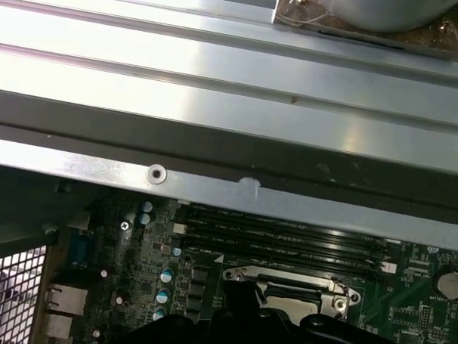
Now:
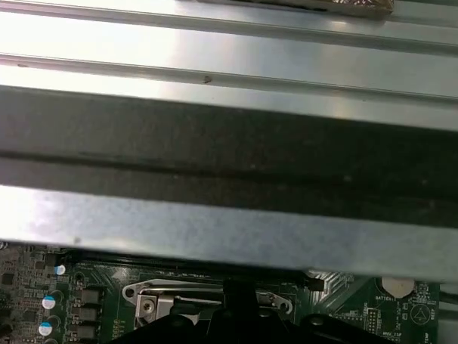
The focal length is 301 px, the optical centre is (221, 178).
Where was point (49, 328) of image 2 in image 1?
[165, 297]
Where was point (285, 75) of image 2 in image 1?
[362, 102]
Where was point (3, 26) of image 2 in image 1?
[127, 41]
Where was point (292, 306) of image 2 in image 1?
[361, 297]
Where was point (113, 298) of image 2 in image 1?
[214, 278]
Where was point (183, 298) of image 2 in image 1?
[274, 283]
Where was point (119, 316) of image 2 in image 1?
[218, 293]
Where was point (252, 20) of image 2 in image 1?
[338, 53]
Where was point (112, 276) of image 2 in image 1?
[215, 260]
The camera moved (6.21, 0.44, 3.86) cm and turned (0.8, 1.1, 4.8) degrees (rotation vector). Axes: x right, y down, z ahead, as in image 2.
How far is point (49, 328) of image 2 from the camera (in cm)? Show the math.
Same point in image 1: (165, 297)
Lens distortion: small
With the camera's turn undone = (165, 297) rotated by (-0.8, -1.1, -4.8) degrees = (169, 307)
Disparity in x = 169 - 49 = 120 px
Pixels from centre = 169 - 221 = -52 px
Depth = (focal length × move right - pixels from centre × move ahead) / disparity = (301 × 6.21 - (-52) × 3.86) / 120 = (1869.21 - (-200.72)) / 120 = 2069.93 / 120 = 17.2 cm
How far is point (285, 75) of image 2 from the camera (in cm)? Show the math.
Same point in image 1: (362, 102)
Lens distortion: small
With the camera's turn undone = (362, 102) rotated by (-0.8, -1.1, -4.8) degrees = (348, 96)
Disparity in x = 348 - 285 = 63 px
Pixels from centre = 348 - 221 = 127 px
Depth = (focal length × move right - pixels from centre × move ahead) / disparity = (301 × 6.21 - 127 × 3.86) / 63 = (1869.21 - 490.22) / 63 = 1378.99 / 63 = 21.9 cm
